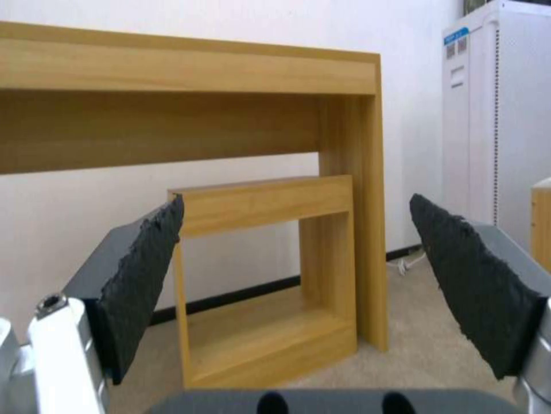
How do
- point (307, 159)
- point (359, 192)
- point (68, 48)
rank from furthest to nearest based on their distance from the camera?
point (307, 159)
point (359, 192)
point (68, 48)

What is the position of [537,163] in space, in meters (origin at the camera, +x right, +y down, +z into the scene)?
(0.969, -0.121, 1.028)

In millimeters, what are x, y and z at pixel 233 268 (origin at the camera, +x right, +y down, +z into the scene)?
(-207, 222, 1341)

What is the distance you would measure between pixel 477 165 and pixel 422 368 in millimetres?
641

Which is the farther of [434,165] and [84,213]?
[434,165]

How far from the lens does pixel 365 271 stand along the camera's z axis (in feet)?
2.851

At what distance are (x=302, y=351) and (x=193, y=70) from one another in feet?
2.110

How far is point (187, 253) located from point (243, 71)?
30.15 inches

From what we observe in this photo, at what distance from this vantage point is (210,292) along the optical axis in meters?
1.313

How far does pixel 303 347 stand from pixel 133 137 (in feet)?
2.426

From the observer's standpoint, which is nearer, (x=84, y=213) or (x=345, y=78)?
(x=345, y=78)

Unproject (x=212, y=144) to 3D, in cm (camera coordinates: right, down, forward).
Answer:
(-23.0, -16.9, 100.6)

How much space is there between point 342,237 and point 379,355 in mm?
290

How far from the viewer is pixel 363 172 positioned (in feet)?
2.774

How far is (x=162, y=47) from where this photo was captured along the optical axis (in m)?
0.654

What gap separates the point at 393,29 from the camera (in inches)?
62.41

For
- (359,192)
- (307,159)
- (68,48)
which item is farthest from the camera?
(307,159)

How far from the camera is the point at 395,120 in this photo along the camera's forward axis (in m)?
1.611

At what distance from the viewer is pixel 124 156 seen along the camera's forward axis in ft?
3.030

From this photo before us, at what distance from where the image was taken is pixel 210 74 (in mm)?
694

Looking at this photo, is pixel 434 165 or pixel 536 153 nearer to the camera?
pixel 536 153

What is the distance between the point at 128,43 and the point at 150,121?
0.320m

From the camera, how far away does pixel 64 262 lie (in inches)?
44.21
